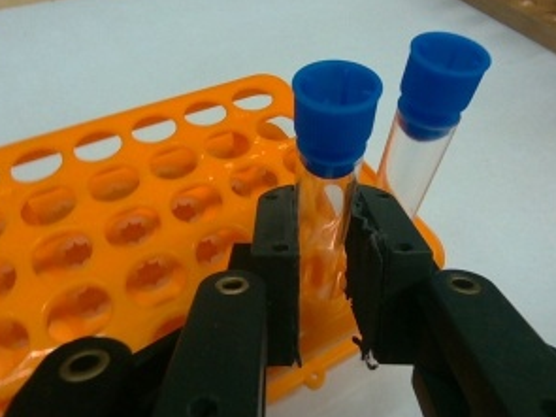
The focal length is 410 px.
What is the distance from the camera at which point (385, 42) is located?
314 millimetres

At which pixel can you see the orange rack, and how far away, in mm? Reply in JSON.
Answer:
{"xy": [76, 229], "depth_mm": 134}

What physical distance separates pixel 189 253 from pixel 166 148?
0.167 feet

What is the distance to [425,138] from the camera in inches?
3.68

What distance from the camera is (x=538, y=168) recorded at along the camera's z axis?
0.755 ft

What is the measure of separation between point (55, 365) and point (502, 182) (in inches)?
9.01

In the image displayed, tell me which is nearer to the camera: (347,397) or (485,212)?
(347,397)

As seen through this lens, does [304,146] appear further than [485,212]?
No

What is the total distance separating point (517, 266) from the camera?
0.188 meters

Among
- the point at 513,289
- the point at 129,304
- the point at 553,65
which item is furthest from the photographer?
the point at 553,65

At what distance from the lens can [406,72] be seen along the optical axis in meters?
0.088

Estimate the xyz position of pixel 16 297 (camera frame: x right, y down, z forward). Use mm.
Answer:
(-75, 25, 118)

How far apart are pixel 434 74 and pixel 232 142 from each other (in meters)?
0.100

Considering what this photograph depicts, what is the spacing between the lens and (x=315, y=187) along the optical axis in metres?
0.075

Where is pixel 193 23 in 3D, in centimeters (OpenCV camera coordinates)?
(-6.7, -14.5, 32.2)

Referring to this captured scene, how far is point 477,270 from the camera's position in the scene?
0.186 m

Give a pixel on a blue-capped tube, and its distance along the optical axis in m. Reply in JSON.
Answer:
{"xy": [332, 161], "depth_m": 0.068}

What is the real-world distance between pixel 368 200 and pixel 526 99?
0.245 metres

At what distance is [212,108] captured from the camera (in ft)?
0.623
